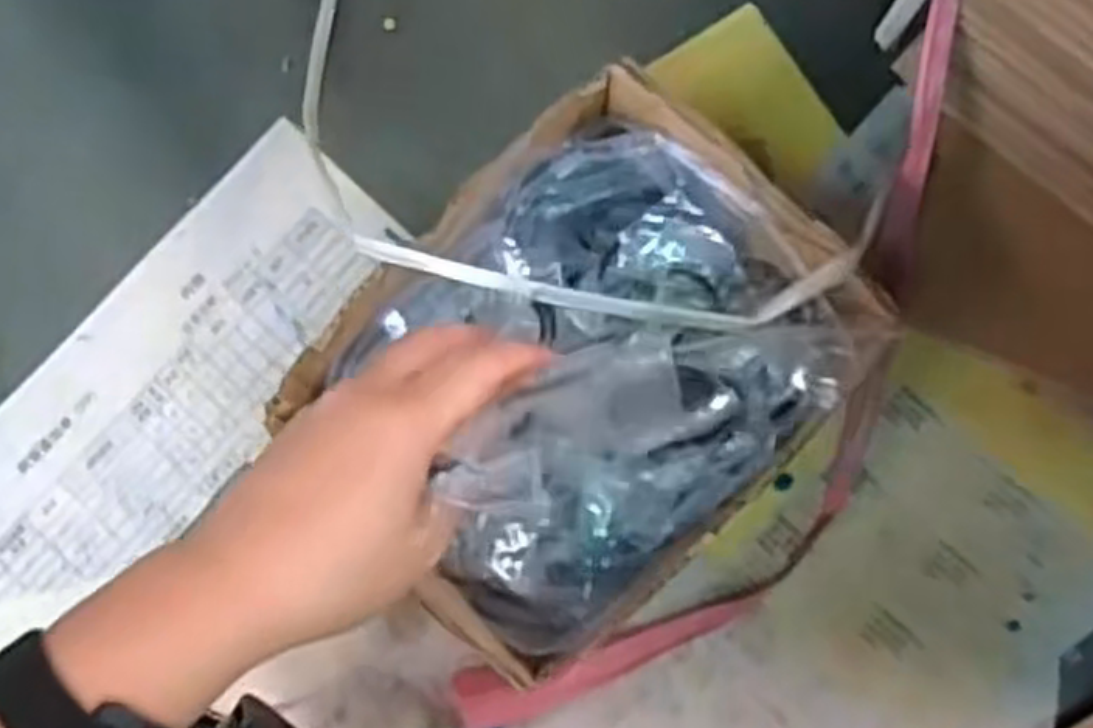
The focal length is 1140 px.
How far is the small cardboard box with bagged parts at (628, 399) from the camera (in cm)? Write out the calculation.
Endpoints: (418, 593), (885, 197)
Real span ~ 25.2 cm
Span in the image = sqrt((885 - 418)**2 + (593 - 197)**2) = 612 px
Distance = focal length * real span / span in the image = 1140 * 25.2 / 612 = 46.9 cm
